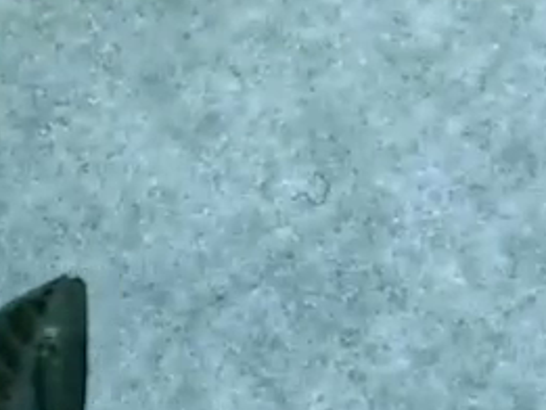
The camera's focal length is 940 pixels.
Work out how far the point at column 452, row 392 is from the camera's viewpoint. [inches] 7.3
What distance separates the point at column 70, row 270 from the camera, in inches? 7.0
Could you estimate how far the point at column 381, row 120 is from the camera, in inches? 7.1
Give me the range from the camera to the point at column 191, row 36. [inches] 6.9
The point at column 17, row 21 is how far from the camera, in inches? 6.8
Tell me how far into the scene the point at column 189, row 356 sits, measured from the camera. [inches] 7.1
